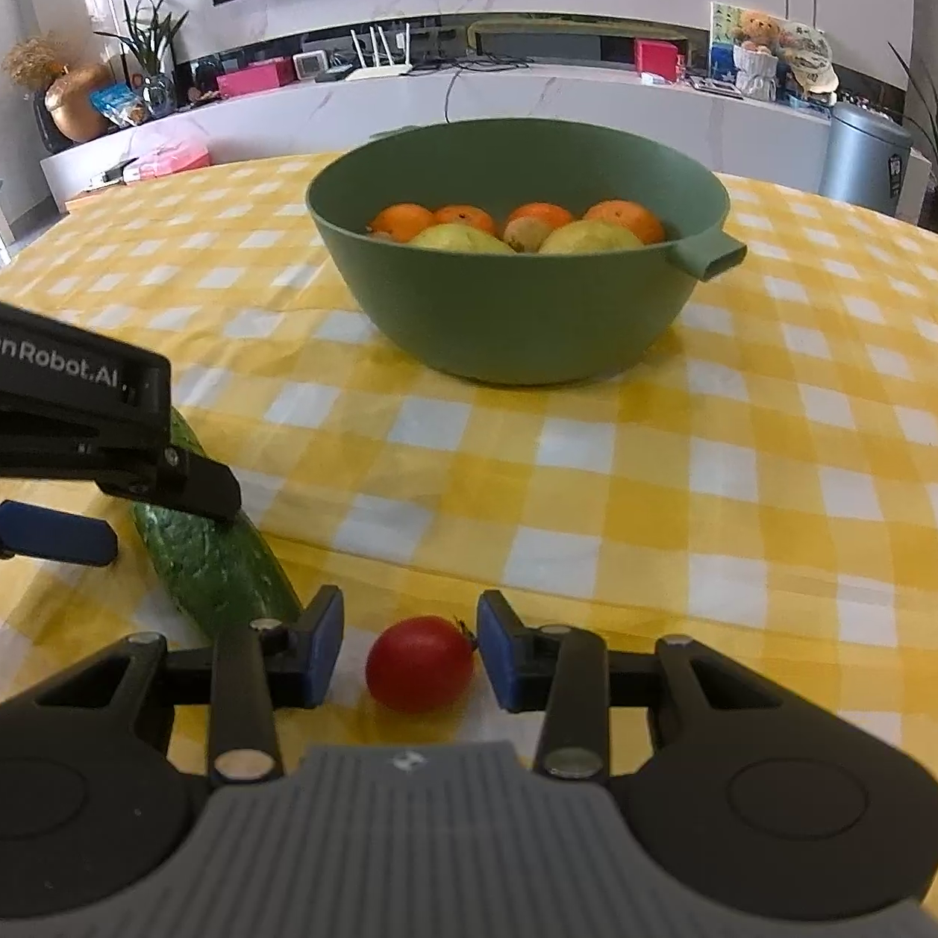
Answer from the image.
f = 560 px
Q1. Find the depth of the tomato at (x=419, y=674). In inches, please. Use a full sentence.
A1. Looking through the camera, the tomato at (x=419, y=674) is about 5.0 in away.

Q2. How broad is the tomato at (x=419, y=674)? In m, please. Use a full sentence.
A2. The width of the tomato at (x=419, y=674) is 0.027 m.

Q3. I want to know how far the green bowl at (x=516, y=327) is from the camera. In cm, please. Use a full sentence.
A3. The green bowl at (x=516, y=327) sits 19.4 cm from the camera.

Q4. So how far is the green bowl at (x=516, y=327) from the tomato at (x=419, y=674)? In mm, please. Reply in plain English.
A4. Straight-line distance, the green bowl at (x=516, y=327) to the tomato at (x=419, y=674): 125 mm.

